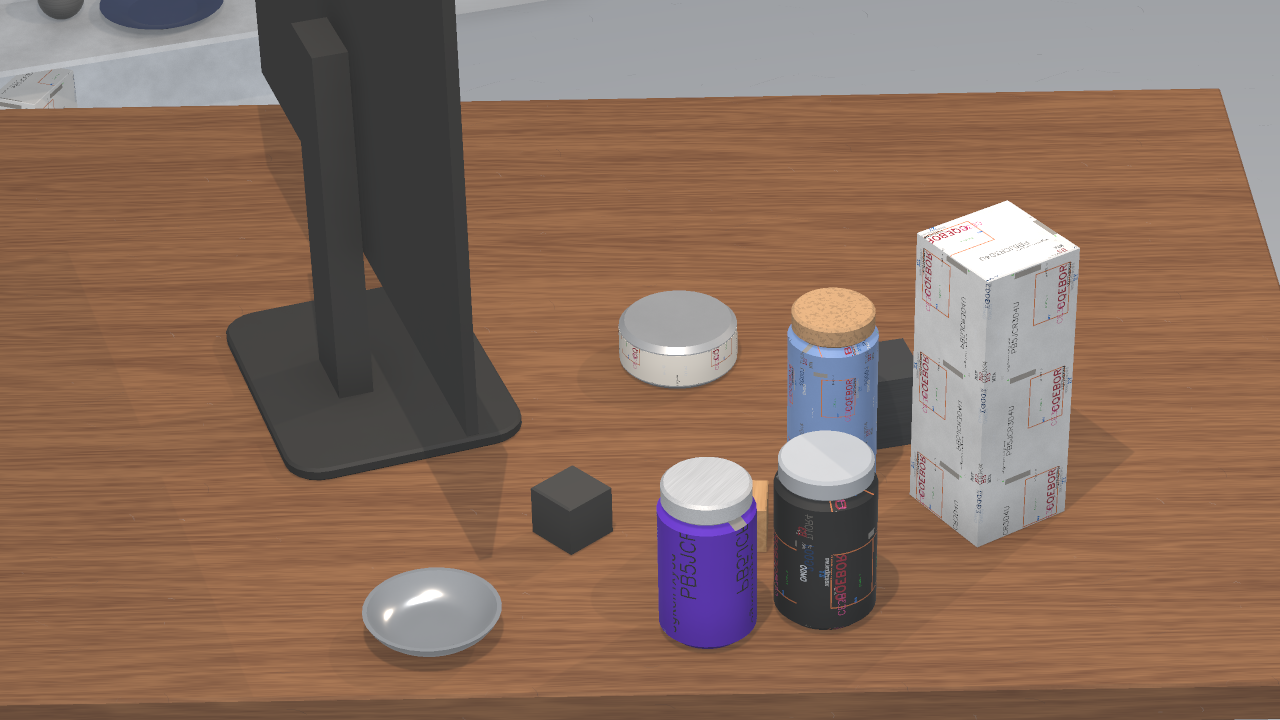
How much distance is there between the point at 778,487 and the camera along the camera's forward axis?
2.13m

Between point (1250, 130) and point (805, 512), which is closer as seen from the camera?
point (805, 512)

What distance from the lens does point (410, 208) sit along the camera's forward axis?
2167mm

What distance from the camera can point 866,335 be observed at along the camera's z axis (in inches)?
87.26

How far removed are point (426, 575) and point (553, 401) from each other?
0.24 m

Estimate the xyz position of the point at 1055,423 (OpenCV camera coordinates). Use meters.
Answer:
(0.273, 0.042, 2.222)

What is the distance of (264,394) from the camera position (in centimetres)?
239.2

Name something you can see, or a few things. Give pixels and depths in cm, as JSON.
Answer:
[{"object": "can", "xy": [678, 339], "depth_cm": 239.6}, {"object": "jar", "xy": [707, 553], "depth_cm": 210.2}]

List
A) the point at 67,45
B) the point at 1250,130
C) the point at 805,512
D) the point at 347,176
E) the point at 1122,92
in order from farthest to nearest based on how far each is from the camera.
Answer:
the point at 1250,130, the point at 67,45, the point at 1122,92, the point at 347,176, the point at 805,512

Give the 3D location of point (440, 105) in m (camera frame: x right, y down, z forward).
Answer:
(-0.120, -0.153, 2.032)

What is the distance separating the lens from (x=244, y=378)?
2422 mm

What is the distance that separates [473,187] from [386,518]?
45.1cm

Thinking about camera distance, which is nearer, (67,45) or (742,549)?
(742,549)

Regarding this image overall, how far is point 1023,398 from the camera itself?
219.3 cm

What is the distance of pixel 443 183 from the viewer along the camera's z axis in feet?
6.78

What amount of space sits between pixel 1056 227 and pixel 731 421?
1.195 ft

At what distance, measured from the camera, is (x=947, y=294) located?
2.17 metres

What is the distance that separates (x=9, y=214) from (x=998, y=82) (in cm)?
206.0
